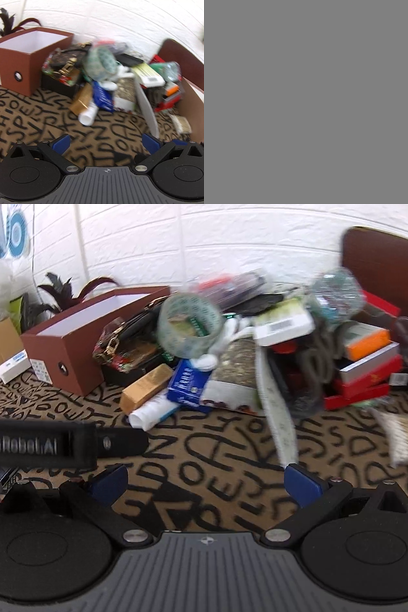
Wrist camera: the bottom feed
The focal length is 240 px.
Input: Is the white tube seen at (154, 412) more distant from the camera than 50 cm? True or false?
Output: False
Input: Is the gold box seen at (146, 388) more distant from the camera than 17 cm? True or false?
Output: True
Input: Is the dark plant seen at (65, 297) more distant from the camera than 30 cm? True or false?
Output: True
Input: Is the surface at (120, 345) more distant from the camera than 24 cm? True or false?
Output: True
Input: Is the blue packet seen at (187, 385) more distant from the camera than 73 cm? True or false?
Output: False
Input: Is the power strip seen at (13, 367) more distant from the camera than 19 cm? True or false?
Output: True
